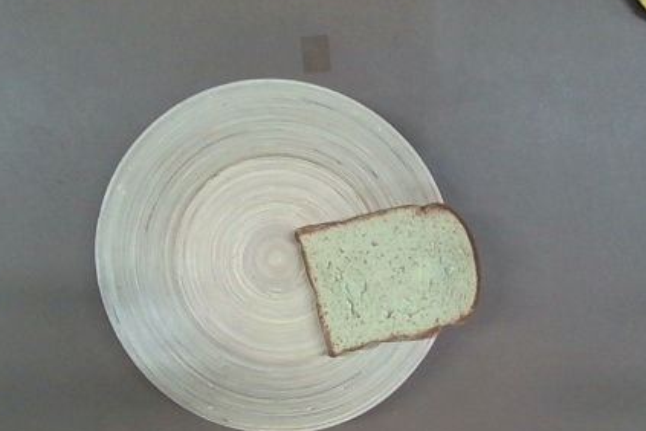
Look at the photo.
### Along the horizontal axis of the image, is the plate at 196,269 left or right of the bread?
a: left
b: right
a

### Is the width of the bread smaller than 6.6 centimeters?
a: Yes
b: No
b

